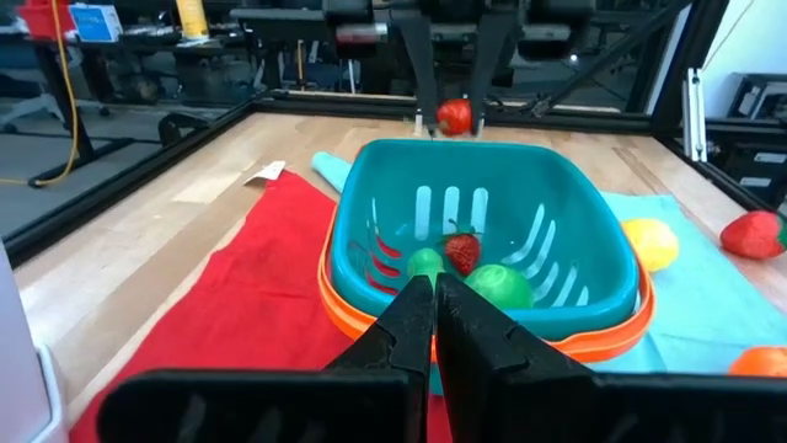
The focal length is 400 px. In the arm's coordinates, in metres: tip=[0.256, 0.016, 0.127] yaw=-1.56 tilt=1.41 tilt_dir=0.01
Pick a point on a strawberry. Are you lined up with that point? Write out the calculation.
Strawberry: at (464, 251)
Going straight down, the gripper lands: below the image
Gap right in the image: about 0.048 m
Gap up in the image: about 0.192 m
Image right, in the arm's axes = (cos(yaw), sin(yaw)) = (cos(-1.56), sin(-1.56)) = (0.011, -1.000)
Image up, in the arm's axes = (-sin(yaw), cos(yaw)) = (1.000, 0.011)
Move = gap right * image right + gap up * image up = 0.048 * (0.011, -1.000) + 0.192 * (1.000, 0.011) = (0.193, -0.046) m
New position = tip + move = (0.256, 0.016) + (0.193, -0.046) = (0.449, -0.030) m
Distance to move = sqrt(0.193^2 + (-0.046)^2) = 0.198 m
Lined up (within 0.02 m)? 0.198 >= 0.02, so no
